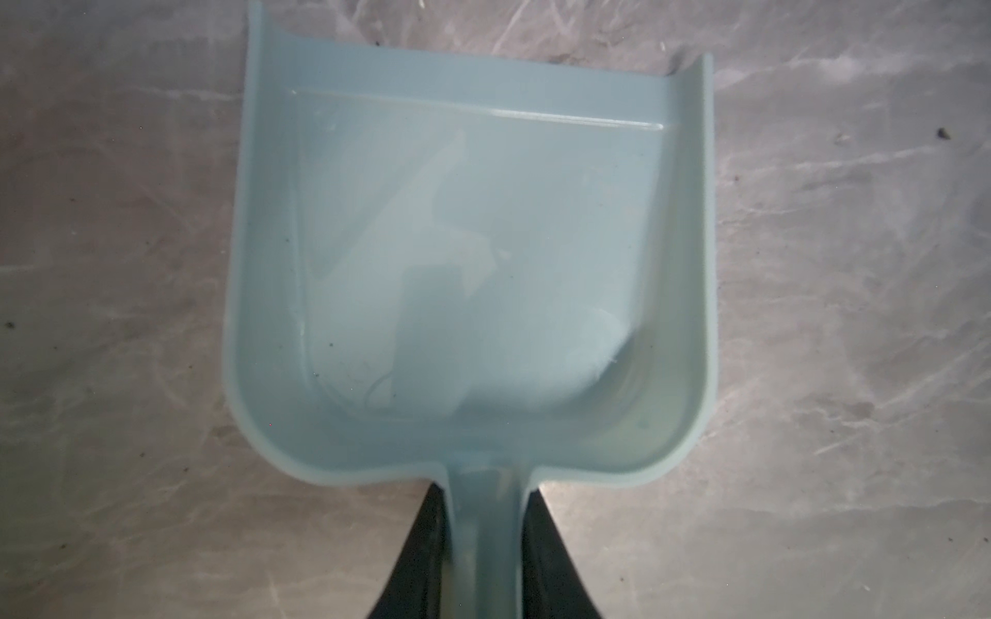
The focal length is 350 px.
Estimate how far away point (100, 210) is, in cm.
10.2
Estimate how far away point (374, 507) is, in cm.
11.4
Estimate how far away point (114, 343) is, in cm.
10.4
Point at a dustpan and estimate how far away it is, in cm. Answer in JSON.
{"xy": [469, 321], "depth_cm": 10.7}
